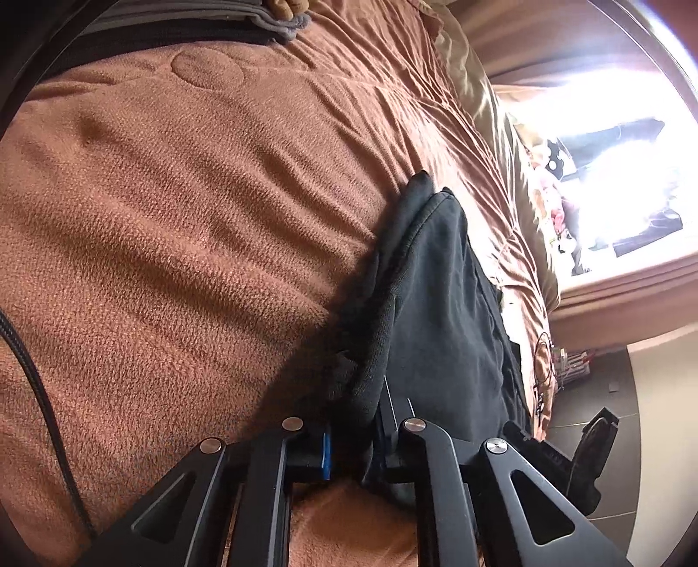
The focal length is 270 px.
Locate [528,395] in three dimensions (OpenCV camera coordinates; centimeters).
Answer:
(48.3, 25.7, 57.7)

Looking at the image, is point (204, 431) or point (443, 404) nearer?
point (204, 431)

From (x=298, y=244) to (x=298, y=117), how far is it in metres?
0.103

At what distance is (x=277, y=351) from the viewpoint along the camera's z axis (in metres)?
0.109

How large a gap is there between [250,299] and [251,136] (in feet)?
0.313

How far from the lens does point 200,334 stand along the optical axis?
86mm

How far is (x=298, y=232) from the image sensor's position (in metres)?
0.131

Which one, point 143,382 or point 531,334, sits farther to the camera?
point 531,334

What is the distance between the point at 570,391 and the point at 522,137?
175.2 cm

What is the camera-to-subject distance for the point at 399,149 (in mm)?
269

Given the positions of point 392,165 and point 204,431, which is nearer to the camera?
point 204,431

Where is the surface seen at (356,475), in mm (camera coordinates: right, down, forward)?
(3, 85, 111)

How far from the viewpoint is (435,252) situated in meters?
0.198

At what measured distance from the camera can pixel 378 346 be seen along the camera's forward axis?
0.114 metres

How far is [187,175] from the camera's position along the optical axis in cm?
9.1

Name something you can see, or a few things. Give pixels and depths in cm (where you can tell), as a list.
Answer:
- bright window (611, 166)
- brown bedspread (183, 244): 8.5 cm
- black garment (441, 305): 18.3 cm

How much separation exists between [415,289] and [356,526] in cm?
14.8

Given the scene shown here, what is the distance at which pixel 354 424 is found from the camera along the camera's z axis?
9.0 centimetres
